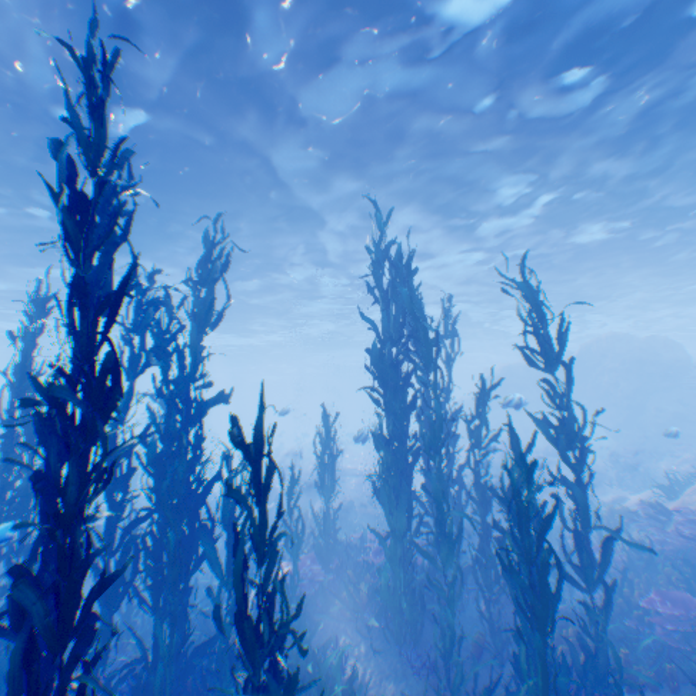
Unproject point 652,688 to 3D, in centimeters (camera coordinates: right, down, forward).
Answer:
(517, 571, 789)

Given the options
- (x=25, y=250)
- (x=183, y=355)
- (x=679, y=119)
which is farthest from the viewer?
(x=25, y=250)

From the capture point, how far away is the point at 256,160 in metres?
13.9

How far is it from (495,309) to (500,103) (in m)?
24.9

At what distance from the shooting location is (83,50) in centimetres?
967

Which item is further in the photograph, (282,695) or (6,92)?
(6,92)

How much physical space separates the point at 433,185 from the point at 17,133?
40.4 ft

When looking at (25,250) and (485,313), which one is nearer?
(25,250)

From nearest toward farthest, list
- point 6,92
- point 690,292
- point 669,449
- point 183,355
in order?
point 183,355, point 6,92, point 669,449, point 690,292

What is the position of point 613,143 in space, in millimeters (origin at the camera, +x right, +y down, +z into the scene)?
(8248, -6351, 13267)

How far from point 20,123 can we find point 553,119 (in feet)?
47.0

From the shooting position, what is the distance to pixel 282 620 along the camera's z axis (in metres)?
5.05

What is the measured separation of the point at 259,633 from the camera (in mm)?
4677

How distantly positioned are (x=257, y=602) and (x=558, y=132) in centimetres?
1378

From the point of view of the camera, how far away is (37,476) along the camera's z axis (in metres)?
4.15

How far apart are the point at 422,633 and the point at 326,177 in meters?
12.8

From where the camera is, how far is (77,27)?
909 cm

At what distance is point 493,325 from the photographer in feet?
135

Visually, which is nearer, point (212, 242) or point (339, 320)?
point (212, 242)

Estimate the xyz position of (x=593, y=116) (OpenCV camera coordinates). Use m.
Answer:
(6.90, -6.50, 11.97)

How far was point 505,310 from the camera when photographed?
35.5m

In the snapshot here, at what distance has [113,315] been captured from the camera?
14.4 ft

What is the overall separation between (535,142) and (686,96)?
387 cm
